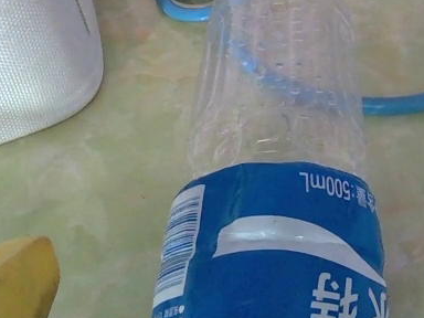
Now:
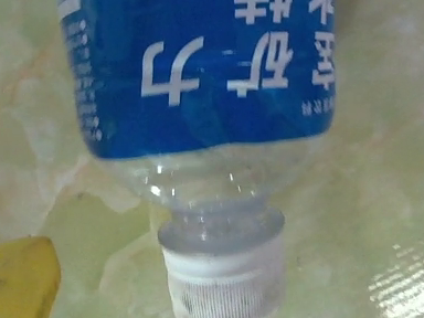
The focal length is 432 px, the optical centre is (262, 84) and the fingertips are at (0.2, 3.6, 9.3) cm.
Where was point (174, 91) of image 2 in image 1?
out of view
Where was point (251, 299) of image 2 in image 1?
out of view
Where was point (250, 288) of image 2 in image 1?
out of view
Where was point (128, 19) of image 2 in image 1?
[223, 308]
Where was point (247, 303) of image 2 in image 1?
out of view
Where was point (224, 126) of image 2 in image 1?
out of view
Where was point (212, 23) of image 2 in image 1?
out of view
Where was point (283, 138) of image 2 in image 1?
out of view
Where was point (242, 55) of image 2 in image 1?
out of view
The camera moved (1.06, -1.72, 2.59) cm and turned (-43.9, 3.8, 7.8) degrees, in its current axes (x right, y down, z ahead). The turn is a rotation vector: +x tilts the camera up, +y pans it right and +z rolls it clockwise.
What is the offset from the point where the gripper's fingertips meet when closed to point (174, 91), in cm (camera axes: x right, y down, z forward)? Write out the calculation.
In image 1: out of view, so can't triangulate
Depth by eye ≈ 8.1 cm
Right of the camera = (x − centre x) × depth / focal length = (174 − 262) × 8.1 / 432 = -1.6 cm
Down from the camera = (y − centre y) × depth / focal length = (91 − 84) × 8.1 / 432 = 0.1 cm
Offset = (right, down, depth) − fingertips = (-1.6, 0.1, 8.1) − (0.2, 3.6, 9.3) = (-1.8, -3.5, -1.2) cm
If I closed now, would that point be between the fingertips? no
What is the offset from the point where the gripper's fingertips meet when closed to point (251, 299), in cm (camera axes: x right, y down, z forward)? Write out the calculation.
In image 1: out of view, so can't triangulate
Depth by eye ≈ 9.8 cm
Right of the camera = (x − centre x) × depth / focal length = (251 − 262) × 9.8 / 432 = -0.2 cm
Down from the camera = (y − centre y) × depth / focal length = (299 − 84) × 9.8 / 432 = 4.9 cm
Offset = (right, down, depth) − fingertips = (-0.2, 4.9, 9.8) − (0.2, 3.6, 9.3) = (-0.4, 1.3, 0.5) cm
If I closed now, would that point be between the fingertips? maybe
